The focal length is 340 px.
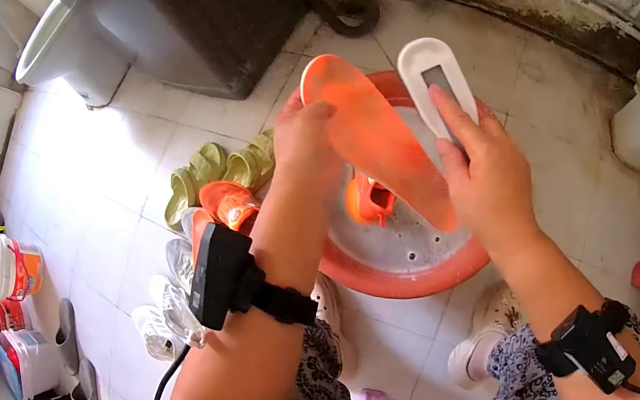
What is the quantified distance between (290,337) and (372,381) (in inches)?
21.63

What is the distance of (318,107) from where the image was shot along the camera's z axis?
0.29 m

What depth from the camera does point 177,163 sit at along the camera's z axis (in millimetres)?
920

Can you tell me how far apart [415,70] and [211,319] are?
25.3 cm

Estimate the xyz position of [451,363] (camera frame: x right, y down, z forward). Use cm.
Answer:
(28.1, 36.2, 63.9)

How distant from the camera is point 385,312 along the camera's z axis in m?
0.72

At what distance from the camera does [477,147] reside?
0.24 meters

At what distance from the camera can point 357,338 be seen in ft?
2.36

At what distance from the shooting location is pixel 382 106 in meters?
0.34

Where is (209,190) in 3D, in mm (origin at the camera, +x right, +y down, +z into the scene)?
(-263, -27, 768)

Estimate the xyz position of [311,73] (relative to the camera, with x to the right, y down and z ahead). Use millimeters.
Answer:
(-12, -123, 312)

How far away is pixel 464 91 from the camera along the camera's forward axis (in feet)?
0.87

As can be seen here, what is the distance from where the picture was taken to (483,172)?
0.23m

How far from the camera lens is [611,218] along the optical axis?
63.0 cm
